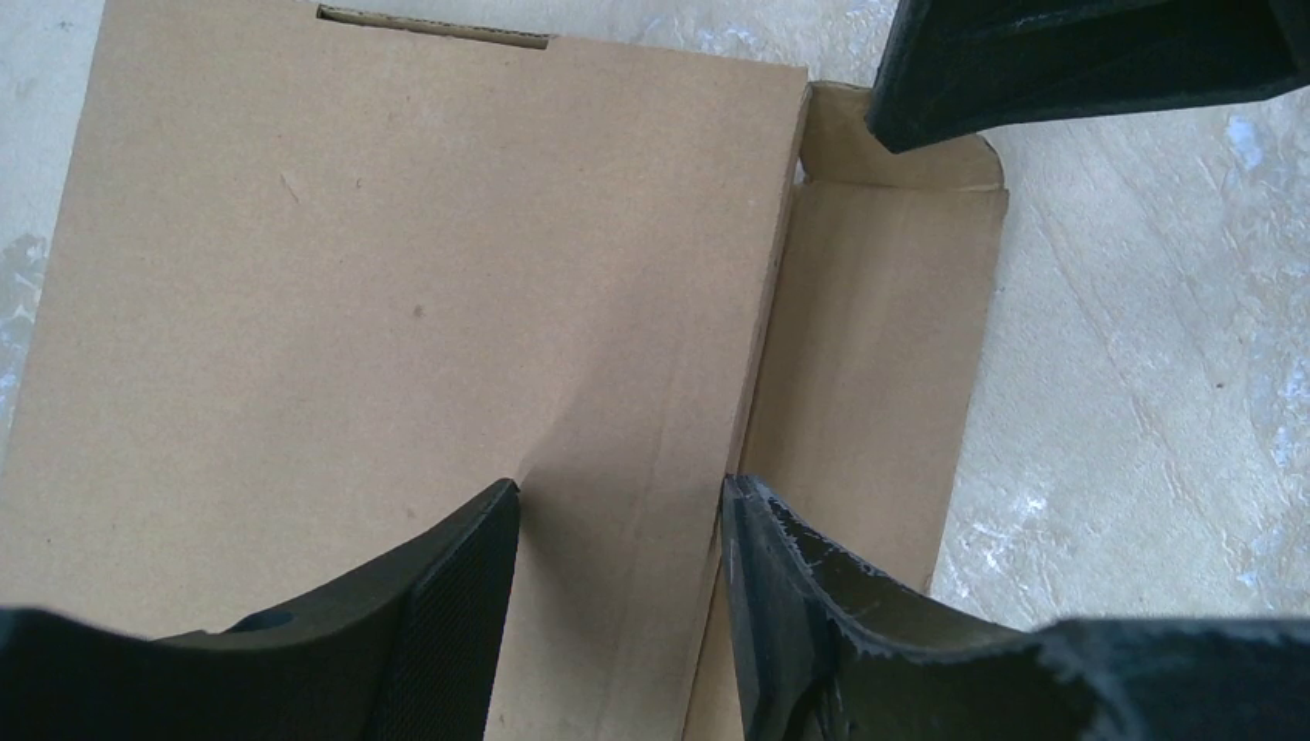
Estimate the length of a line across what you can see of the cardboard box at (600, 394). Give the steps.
Actual size ≈ 24.6 cm
Opposite edges: (46, 281), (953, 467)
Size in pixels = √((953 − 46)² + (467 − 281)²) = 926 px
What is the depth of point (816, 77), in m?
0.207
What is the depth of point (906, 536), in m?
0.189
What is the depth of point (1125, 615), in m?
0.188
